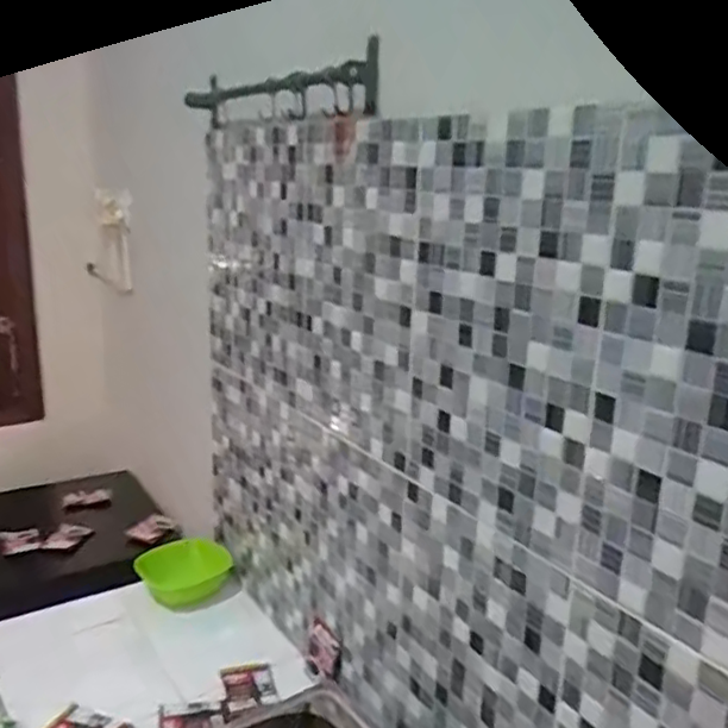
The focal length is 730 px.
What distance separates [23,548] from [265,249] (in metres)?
0.858

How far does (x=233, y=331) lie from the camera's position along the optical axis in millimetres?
1161

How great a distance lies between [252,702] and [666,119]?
88.7 cm

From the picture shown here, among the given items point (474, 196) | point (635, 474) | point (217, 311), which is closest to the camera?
point (635, 474)

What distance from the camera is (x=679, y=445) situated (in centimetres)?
52.7

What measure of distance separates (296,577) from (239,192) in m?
0.584

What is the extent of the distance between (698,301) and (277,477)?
0.742 m

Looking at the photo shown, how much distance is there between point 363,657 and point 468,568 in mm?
304

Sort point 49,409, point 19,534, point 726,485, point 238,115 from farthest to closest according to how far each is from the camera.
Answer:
point 49,409
point 19,534
point 238,115
point 726,485

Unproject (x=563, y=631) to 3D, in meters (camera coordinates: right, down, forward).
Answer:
(0.178, 0.239, 0.648)

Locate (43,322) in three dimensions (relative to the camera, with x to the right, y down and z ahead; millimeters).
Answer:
(-918, -117, 2076)

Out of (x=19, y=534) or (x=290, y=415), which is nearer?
(x=290, y=415)

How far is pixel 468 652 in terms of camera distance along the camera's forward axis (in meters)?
0.778

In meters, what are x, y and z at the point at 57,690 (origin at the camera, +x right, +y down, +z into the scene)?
(-0.451, 0.481, 1.068)

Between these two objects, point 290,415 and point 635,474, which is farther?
point 290,415

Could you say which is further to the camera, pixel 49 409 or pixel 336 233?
pixel 49 409

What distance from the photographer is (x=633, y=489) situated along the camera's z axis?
56.8cm

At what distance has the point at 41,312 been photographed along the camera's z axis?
1.961 m

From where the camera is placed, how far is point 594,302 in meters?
0.575

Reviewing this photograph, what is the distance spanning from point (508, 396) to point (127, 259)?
138.0 cm

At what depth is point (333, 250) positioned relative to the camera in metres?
0.882

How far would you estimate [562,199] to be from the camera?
1.917 feet

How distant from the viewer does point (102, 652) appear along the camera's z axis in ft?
3.723
